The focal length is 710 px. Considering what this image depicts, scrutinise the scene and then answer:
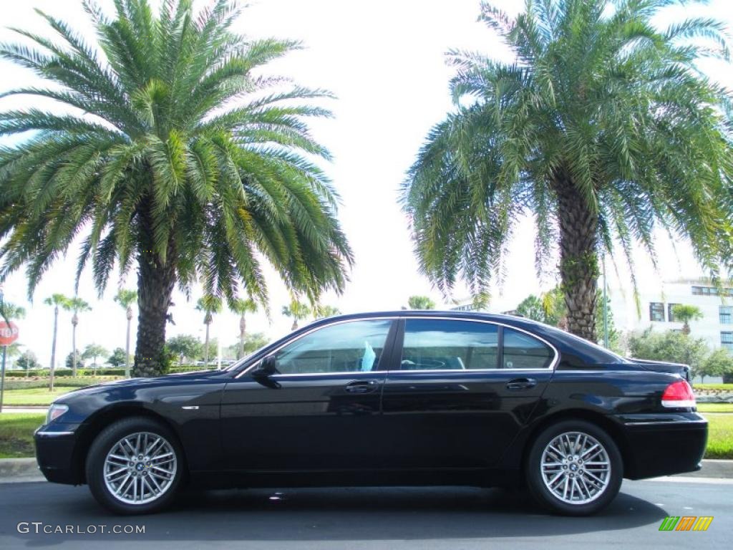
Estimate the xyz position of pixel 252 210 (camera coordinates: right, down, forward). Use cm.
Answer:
(-201, -114, 1253)

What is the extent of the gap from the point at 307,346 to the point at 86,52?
8.80 metres

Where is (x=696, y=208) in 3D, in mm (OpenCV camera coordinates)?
(4965, -997, 10711)

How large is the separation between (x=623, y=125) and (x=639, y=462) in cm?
630

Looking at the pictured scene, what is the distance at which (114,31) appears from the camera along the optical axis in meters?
11.8

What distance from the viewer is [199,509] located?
5844 mm

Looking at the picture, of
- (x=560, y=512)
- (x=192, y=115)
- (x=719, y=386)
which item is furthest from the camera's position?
(x=719, y=386)

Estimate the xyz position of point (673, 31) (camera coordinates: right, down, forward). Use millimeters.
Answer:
(5088, -4031, 11797)

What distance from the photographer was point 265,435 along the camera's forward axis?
5.51 metres

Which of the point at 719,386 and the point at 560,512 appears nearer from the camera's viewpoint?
the point at 560,512

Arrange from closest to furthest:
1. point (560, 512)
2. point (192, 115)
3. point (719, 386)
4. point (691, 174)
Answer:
point (560, 512) < point (691, 174) < point (192, 115) < point (719, 386)

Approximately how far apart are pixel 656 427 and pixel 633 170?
5.95m

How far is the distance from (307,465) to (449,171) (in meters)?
8.12

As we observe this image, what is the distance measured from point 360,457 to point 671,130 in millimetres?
8092

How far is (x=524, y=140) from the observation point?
11.0 meters

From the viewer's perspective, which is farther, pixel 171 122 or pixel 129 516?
pixel 171 122

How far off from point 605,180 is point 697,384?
221 ft

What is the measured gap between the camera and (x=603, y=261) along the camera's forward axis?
13.5 meters

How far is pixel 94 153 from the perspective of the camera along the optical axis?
1111cm

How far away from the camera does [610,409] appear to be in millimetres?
5543

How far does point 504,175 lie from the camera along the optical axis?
35.7 ft

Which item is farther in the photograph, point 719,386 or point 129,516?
point 719,386

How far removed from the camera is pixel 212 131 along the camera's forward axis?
12.4 metres
